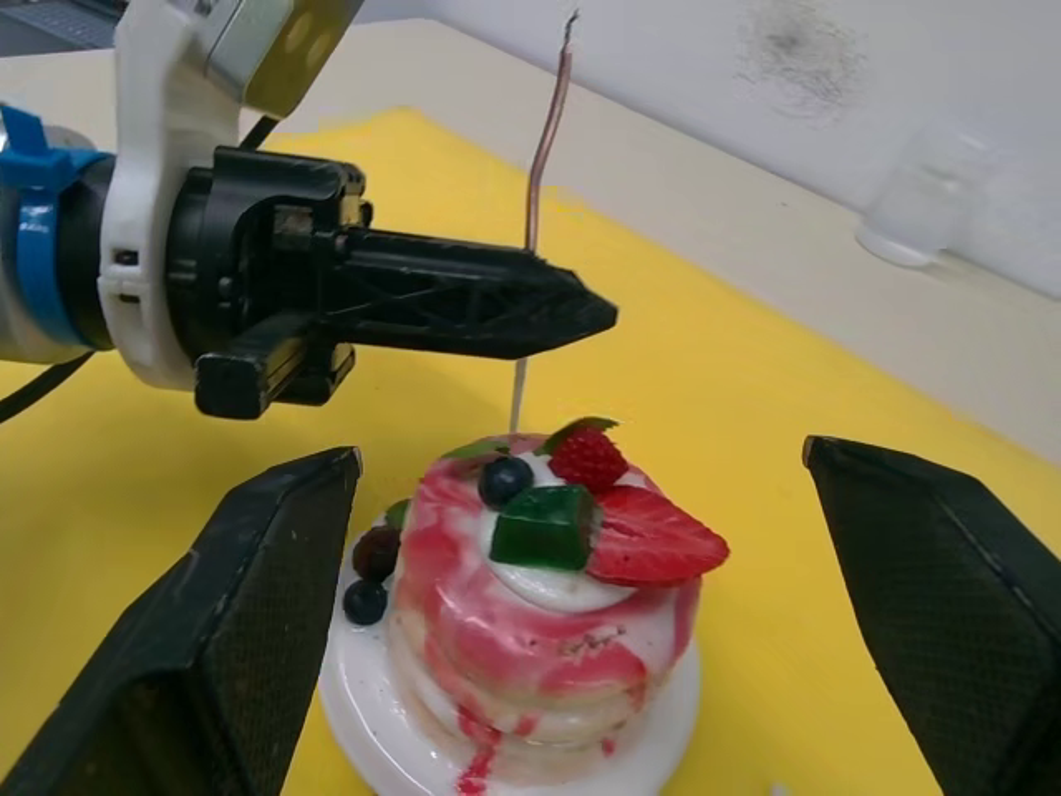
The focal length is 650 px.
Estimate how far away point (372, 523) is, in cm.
23.3
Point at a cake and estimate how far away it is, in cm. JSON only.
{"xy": [539, 567], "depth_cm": 14.9}
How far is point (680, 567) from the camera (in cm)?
14.6
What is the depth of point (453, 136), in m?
0.520
